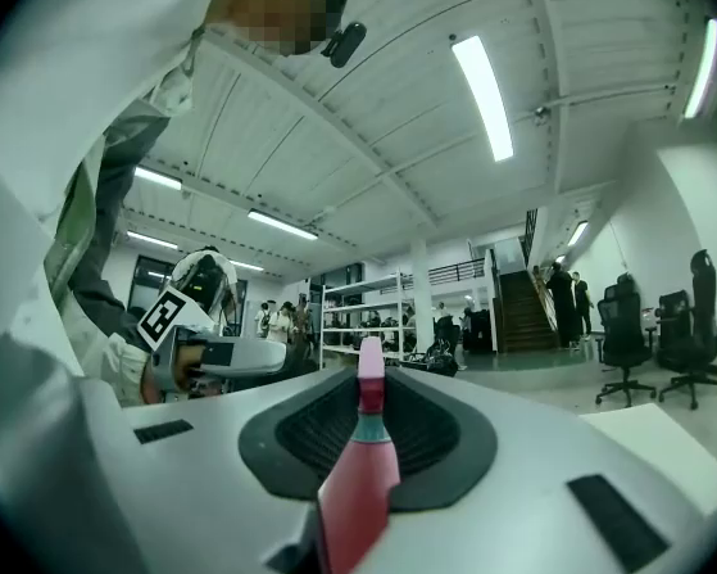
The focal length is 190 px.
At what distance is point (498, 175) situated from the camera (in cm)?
206.6

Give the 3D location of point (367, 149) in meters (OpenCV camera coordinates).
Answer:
(0.088, -1.535, 1.871)

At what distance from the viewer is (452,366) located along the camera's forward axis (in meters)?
2.256

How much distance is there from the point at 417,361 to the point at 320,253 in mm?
3313

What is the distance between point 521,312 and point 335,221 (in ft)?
15.903

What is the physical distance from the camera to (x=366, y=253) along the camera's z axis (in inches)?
166.34

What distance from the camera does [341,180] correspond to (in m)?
2.444

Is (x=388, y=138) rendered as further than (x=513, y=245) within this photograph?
No

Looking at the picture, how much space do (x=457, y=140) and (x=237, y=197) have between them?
124.27 inches

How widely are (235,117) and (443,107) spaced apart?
6.934 ft

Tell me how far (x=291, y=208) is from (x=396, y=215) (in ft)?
5.993

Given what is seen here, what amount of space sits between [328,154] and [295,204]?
3.891 feet

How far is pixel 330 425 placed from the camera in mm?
83

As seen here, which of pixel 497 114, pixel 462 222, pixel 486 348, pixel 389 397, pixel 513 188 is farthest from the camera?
pixel 486 348

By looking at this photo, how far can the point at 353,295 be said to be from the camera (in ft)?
14.131

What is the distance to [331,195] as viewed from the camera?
2.762 metres

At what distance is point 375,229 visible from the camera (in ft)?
12.140

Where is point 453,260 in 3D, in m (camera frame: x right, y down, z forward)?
(2.522, -0.700, 4.770)

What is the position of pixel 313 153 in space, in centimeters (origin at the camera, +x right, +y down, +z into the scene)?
(-55.2, -157.9, 198.6)

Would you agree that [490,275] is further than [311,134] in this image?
Yes

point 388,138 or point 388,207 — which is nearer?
point 388,138

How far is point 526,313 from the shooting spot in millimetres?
3809

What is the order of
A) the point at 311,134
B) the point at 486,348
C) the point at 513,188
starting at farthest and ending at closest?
1. the point at 486,348
2. the point at 513,188
3. the point at 311,134
